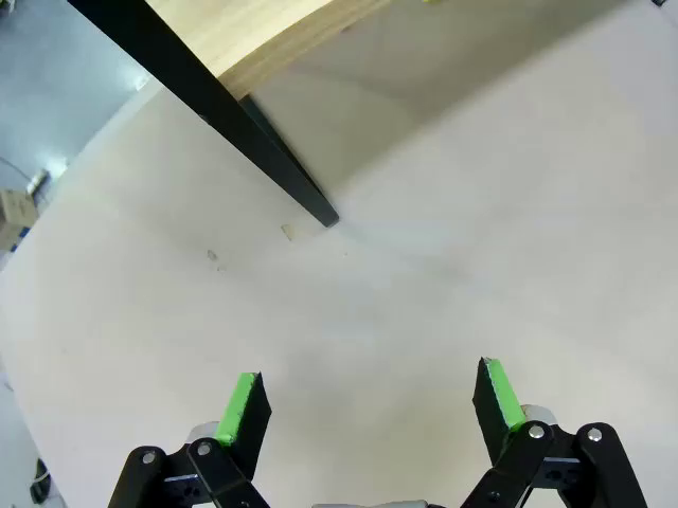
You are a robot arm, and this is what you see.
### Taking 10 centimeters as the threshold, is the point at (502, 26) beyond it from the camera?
yes

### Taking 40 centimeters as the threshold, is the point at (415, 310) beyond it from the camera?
no

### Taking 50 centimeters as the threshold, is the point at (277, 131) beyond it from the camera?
no

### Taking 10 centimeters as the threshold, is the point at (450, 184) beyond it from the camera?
yes

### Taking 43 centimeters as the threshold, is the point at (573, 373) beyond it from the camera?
no

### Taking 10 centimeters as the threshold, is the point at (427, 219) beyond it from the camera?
yes

